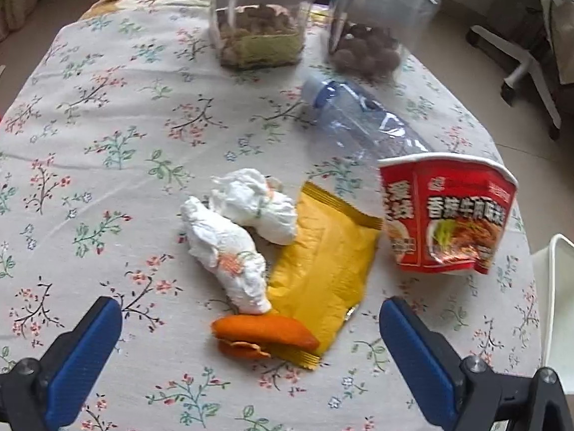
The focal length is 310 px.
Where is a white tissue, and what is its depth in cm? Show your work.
Position in the image: (222, 245)
Edges: (209, 270), (250, 235)
Apparent size = sqrt((250 - 209)**2 + (270 - 235)**2) = 54 px
True size ~ 3.6 cm
Distance = focal length * true size / apparent size = 310 * 3.6 / 54 = 20.7 cm
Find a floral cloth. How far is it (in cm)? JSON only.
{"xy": [125, 123], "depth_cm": 26.3}
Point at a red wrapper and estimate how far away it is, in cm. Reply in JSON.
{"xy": [447, 204], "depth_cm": 18.5}
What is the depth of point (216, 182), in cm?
22.8
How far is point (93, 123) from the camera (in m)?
0.260
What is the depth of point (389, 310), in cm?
10.2
